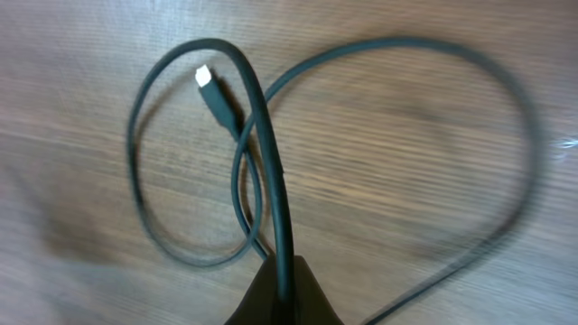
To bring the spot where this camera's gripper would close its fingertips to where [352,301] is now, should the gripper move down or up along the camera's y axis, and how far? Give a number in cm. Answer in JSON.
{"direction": "down", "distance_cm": 4.9}

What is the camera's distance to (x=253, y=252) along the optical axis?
0.182 metres

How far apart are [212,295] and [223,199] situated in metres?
0.079

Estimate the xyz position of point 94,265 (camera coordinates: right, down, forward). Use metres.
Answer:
(-0.151, 0.082, 0.228)

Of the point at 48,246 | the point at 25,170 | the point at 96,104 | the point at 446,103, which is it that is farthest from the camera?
the point at 48,246

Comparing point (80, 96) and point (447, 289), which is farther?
point (80, 96)

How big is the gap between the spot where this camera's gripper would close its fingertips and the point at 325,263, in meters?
0.083

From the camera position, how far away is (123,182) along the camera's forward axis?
0.628ft

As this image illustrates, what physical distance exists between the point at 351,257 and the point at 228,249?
0.077 metres

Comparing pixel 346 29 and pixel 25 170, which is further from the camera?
pixel 25 170

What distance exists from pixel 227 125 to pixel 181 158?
38 mm

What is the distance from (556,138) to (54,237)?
1.061 ft

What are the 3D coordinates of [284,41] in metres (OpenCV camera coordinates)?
(-0.001, -0.056, 0.136)

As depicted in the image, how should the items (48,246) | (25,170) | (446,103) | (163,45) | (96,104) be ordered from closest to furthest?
(446,103), (163,45), (96,104), (25,170), (48,246)

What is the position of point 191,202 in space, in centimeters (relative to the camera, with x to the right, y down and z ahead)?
(-5.8, 2.5, 18.2)

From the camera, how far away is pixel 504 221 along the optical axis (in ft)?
0.449

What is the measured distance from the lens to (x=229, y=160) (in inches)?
6.48

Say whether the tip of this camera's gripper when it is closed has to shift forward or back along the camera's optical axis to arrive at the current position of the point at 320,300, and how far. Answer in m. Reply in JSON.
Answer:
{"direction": "back", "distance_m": 0.031}

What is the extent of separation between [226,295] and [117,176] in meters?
0.108

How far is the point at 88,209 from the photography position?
0.209 m

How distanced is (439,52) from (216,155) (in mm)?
120

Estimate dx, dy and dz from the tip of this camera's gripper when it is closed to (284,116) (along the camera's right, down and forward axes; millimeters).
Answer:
(0, -58, 53)

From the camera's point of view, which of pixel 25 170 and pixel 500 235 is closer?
pixel 500 235

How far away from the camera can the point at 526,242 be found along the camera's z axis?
0.137m

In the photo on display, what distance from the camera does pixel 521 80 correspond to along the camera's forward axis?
0.385 ft

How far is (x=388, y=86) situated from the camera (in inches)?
5.15

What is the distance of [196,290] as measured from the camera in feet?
0.679
